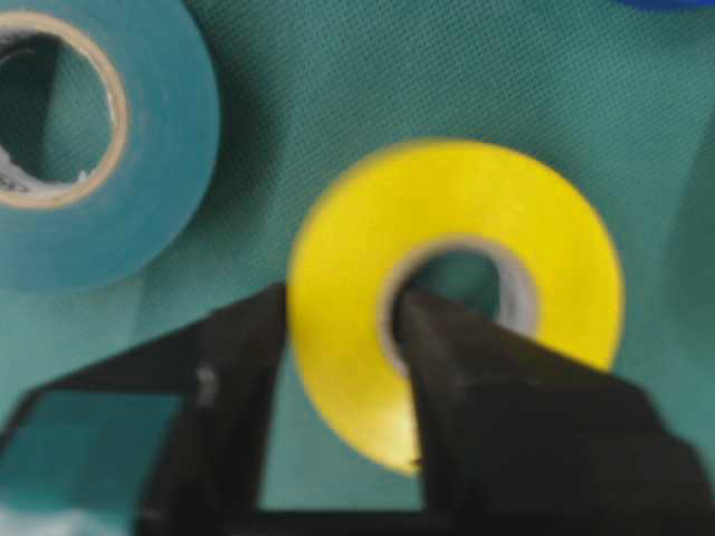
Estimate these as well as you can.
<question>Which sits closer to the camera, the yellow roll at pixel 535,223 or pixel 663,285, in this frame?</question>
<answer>the yellow roll at pixel 535,223</answer>
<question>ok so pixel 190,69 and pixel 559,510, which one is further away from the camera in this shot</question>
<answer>pixel 190,69</answer>
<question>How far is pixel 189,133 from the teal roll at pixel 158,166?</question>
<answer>9 millimetres</answer>
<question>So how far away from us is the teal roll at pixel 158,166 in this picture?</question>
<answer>144 millimetres</answer>
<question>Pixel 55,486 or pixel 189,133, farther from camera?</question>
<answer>pixel 189,133</answer>
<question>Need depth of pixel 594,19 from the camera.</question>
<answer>164 millimetres</answer>
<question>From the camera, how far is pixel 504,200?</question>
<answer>147 millimetres</answer>
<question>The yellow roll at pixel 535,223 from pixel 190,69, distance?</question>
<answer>75 millimetres</answer>
